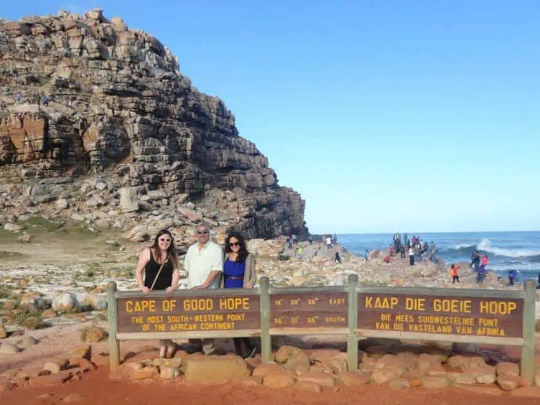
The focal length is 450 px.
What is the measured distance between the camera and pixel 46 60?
4375 centimetres

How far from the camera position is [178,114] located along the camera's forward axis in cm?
4843

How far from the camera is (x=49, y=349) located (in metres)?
7.78

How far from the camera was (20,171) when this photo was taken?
35520 mm

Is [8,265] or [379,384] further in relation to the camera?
[8,265]

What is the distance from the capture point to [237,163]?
181 ft

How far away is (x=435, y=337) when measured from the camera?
588cm

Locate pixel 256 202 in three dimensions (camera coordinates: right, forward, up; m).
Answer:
(-1.53, 50.07, -0.03)

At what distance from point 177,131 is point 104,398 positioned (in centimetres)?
4277

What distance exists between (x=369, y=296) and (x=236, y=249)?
6.55 ft

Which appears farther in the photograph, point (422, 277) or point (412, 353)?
point (422, 277)

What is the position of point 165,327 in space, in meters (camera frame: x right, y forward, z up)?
(-1.46, 6.28, -1.75)

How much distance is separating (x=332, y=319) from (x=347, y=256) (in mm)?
31947

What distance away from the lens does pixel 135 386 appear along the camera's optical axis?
587 centimetres

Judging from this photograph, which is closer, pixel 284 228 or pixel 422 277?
pixel 422 277

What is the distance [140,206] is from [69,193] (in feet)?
19.9

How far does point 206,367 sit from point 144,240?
875 inches

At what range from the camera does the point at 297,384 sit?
5.76m

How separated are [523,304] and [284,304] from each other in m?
3.08

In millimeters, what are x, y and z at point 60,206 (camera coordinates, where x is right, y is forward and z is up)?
(-14741, 31491, -290)

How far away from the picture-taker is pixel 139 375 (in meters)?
6.12

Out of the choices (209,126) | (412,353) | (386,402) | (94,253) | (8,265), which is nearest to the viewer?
(386,402)

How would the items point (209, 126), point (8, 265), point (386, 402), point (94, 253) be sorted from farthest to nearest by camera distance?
1. point (209, 126)
2. point (94, 253)
3. point (8, 265)
4. point (386, 402)
